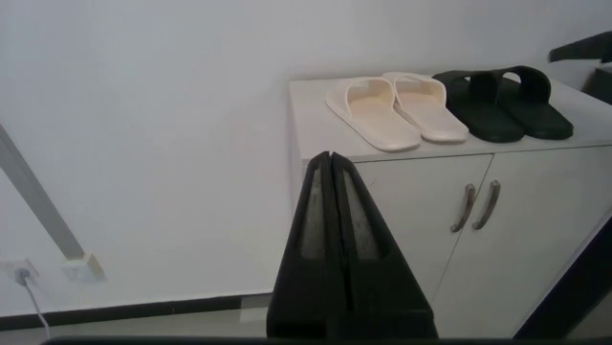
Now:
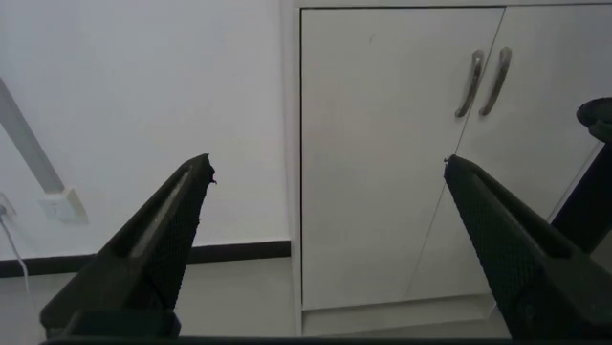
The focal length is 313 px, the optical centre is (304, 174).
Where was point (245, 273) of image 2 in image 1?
[253, 321]
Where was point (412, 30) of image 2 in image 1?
[411, 176]
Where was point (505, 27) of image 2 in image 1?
[495, 167]
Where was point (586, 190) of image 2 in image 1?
[572, 275]
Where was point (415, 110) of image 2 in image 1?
[413, 229]
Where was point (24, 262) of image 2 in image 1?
[43, 315]
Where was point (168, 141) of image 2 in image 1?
[182, 213]
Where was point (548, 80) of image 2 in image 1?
[534, 200]
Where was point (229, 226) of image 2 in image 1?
[238, 280]
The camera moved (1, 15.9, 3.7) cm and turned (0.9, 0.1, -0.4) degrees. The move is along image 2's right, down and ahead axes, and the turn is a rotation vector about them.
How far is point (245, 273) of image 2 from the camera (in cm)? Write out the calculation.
Same point in image 1: (253, 321)
Lens distortion: small
Corrected for the turn = (253, 321) rotated by (-0.9, -0.1, 0.4) degrees = (251, 327)
Parallax in y = 327 − 273 = 54 px
Pixels from centre = 327 − 174 = 153 px
Depth = (focal length × move down − pixels from centre × move ahead) / parallax = (313 × 15.9 − 153 × 3.7) / 54 = (4976.7 − 566.1) / 54 = 4410.6 / 54 = 81.7 cm
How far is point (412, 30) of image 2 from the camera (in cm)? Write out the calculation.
Same point in image 1: (411, 176)
Lens distortion: small
Corrected for the turn = (411, 176) rotated by (-0.9, -0.1, 0.4) degrees = (410, 182)
Parallax in y = 182 − 30 = 152 px
Pixels from centre = 182 − 174 = 8 px
Depth = (focal length × move down − pixels from centre × move ahead) / parallax = (313 × 15.9 − 8 × 3.7) / 152 = (4976.7 − 29.6) / 152 = 4947.1 / 152 = 32.5 cm
